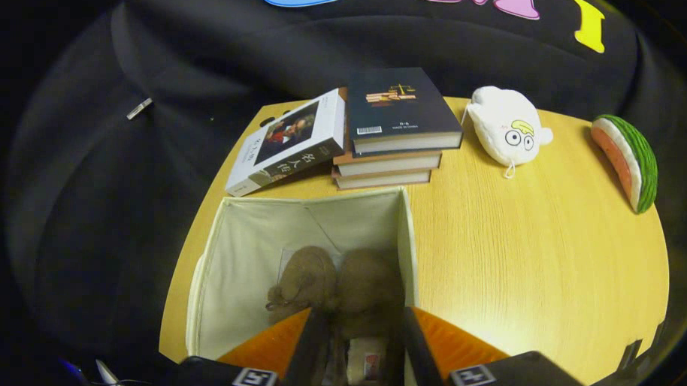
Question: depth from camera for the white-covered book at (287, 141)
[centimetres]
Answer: 43.0 centimetres

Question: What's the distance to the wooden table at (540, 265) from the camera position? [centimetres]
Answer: 27.6 centimetres

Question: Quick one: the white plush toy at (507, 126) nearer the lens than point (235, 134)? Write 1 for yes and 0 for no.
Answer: 1

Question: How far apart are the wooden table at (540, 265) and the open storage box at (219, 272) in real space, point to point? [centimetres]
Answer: 43.8 centimetres

